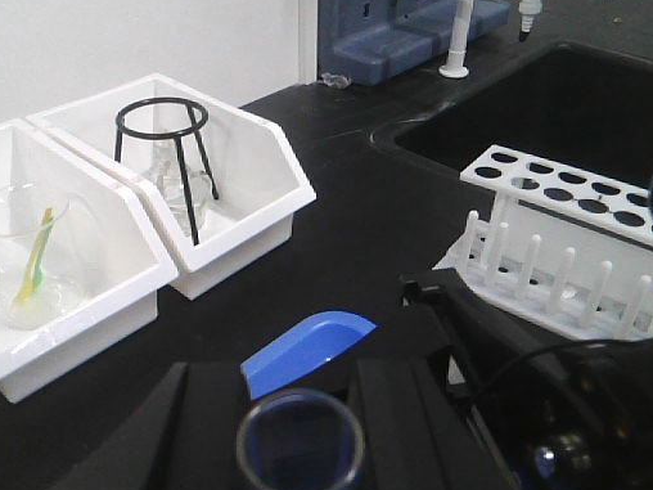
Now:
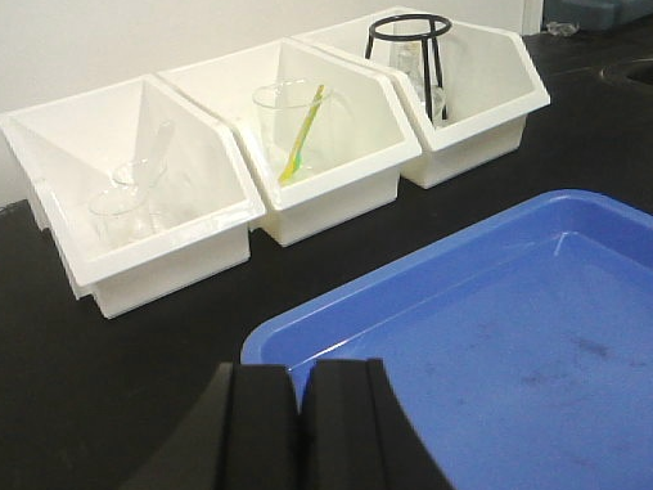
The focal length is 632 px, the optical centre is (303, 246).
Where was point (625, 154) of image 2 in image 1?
[390, 244]
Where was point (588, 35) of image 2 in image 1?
[360, 88]
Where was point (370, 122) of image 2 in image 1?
[118, 239]
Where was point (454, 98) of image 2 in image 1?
[224, 182]
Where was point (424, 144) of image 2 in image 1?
[181, 265]
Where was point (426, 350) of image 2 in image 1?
out of view
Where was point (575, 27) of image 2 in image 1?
[348, 80]
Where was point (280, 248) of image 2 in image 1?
[10, 406]
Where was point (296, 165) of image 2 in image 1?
[36, 282]
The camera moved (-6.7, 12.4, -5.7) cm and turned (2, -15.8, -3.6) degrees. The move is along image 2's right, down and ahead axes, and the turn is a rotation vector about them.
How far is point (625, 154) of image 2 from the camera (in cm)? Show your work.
Same point in image 1: (390, 244)
Lens distortion: small
Without the rotation = (390, 244) rotated by (-2, 15.8, 3.6) degrees = (579, 279)
Parallax in y = 279 − 154 = 125 px
Pixels from centre = 279 − 246 = 33 px
Depth = (focal length × move down − pixels from centre × move ahead) ÷ parallax = (632 × 12.4 − 33 × (-5.7)) ÷ 125 = (7836.8 − (-188.1)) ÷ 125 = 8024.9 ÷ 125 = 64.2 cm
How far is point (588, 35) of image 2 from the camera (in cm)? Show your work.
Same point in image 1: (360, 88)
Lens distortion: small
Without the rotation = (360, 88) rotated by (-2, 15.8, 3.6) degrees = (554, 111)
Parallax in y = 111 − 35 = 76 px
Pixels from centre = 111 − 246 = -135 px
Depth = (focal length × move down − pixels from centre × move ahead) ÷ parallax = (632 × 12.4 − (-135) × (-5.7)) ÷ 76 = (7836.8 − 769.5) ÷ 76 = 7067.3 ÷ 76 = 93.0 cm
